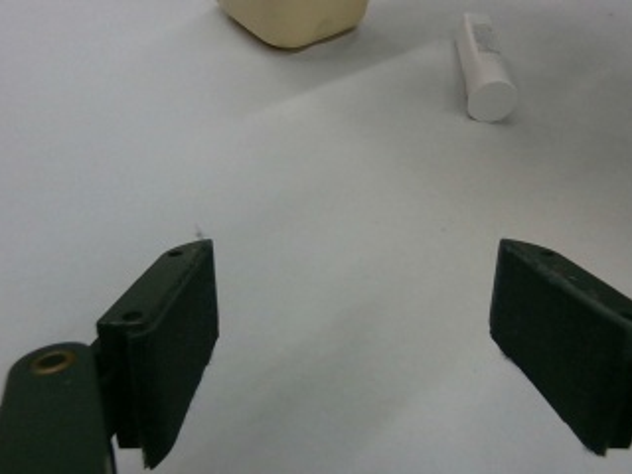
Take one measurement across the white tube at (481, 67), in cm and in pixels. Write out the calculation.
Physical size ~ 2.2 cm
Edge pixels: (463, 71), (502, 64)
Apparent size = sqrt((502 - 463)**2 + (71 - 64)**2) = 40 px
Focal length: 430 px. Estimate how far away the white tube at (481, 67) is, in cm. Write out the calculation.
Depth = focal length * physical size / apparent size = 430 * 2.2 / 40 = 23.7 cm
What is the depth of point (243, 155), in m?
0.213
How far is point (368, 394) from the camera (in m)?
0.151
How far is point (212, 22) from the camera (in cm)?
28.2
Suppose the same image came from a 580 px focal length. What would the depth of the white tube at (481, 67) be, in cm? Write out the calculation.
Depth = focal length * physical size / apparent size = 580 * 2.2 / 40 = 31.9 cm
